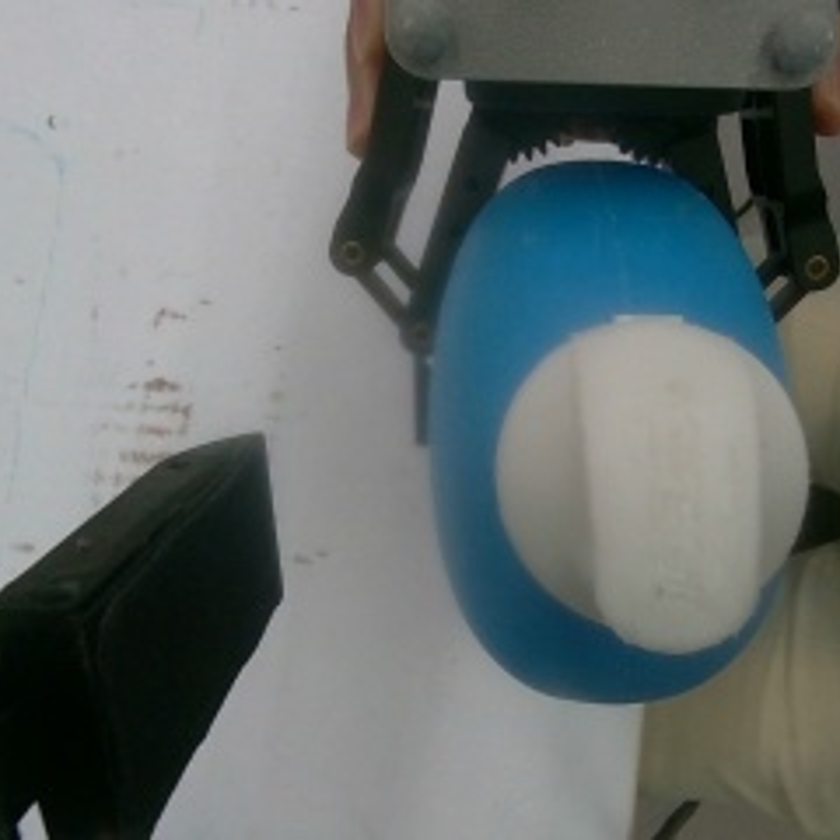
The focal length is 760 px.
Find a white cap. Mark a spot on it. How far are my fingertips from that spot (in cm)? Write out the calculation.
Where the fingertips would meet: at (583, 471), depth ≈ 11.4 cm
White cap: at (649, 446), depth ≈ 7.1 cm
Ahead = object depth − fingertip depth = 7.1 − 11.4 = -4.3 cm
Right of the fingertips ≈ 0.3 cm
Down from the fingertips ≈ -0.5 cm
Straight-line distance = √(ahead² + right² + down²) = √((-4.3)² + 0.3² + (-0.5)²) = 4.3 cm
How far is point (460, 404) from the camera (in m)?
0.101
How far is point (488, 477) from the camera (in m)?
0.091
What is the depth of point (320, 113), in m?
0.373
